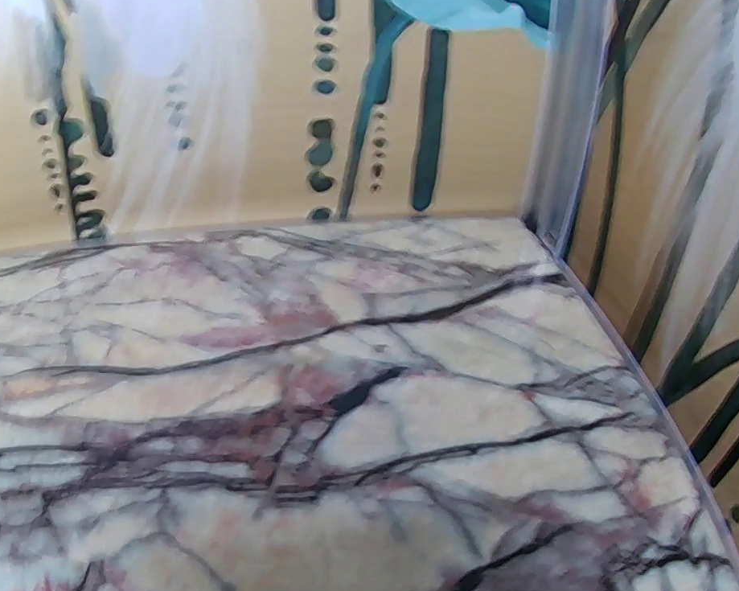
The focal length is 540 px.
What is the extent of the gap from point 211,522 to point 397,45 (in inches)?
13.61

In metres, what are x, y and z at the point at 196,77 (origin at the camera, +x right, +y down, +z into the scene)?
(-0.119, -0.162, 0.357)

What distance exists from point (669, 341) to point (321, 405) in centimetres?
26.1

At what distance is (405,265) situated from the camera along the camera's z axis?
1.236ft

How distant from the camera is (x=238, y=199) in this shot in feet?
1.393

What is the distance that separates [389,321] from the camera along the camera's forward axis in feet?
1.072

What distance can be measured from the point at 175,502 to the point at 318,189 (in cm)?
28.8

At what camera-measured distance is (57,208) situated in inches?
15.10

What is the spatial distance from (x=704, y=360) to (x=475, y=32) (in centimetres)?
29.2

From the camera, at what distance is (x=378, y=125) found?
16.36 inches

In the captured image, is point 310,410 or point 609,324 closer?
point 310,410

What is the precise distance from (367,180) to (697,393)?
0.308m

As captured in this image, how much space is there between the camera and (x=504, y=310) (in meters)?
0.345

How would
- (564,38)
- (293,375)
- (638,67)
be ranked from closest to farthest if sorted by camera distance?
1. (293,375)
2. (638,67)
3. (564,38)

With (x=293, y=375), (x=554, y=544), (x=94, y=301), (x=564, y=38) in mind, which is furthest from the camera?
(x=564, y=38)

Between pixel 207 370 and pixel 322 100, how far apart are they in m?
0.226

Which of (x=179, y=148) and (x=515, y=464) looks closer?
(x=515, y=464)

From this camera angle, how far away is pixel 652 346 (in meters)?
0.365

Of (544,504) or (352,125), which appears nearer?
(544,504)

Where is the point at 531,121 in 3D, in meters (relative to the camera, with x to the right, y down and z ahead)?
(0.147, -0.153, 0.439)

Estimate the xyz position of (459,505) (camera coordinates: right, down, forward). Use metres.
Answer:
(0.043, 0.093, 0.228)

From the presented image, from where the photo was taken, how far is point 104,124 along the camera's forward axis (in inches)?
14.07

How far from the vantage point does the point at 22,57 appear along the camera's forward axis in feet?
0.999
